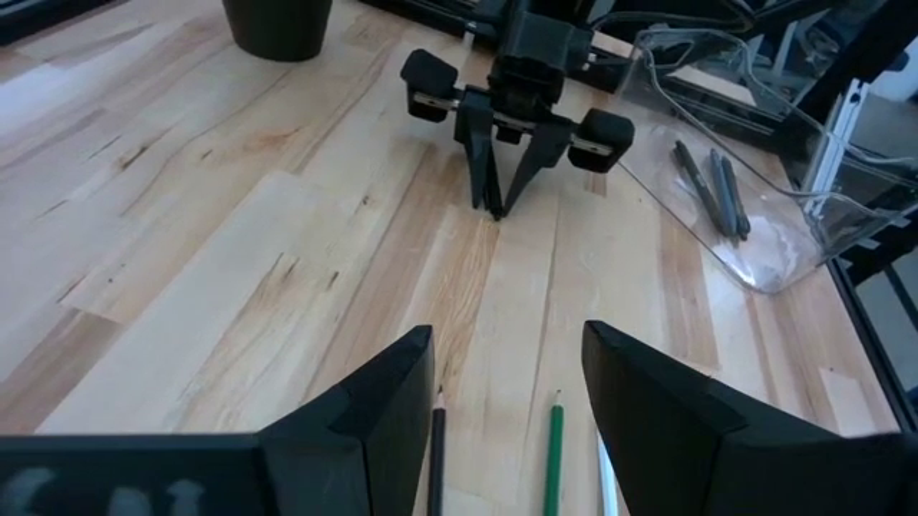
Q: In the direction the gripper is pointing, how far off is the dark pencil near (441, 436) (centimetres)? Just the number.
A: 9.9
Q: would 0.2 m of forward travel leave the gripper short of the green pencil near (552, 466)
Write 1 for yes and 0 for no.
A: 0
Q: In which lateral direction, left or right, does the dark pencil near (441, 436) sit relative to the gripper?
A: left
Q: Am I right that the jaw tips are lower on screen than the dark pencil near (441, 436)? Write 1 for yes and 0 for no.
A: 0
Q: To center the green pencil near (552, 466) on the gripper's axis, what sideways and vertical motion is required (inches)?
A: right 1.5, down 5.1
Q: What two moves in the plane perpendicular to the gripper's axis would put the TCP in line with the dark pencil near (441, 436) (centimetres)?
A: left 2.2, down 11.2
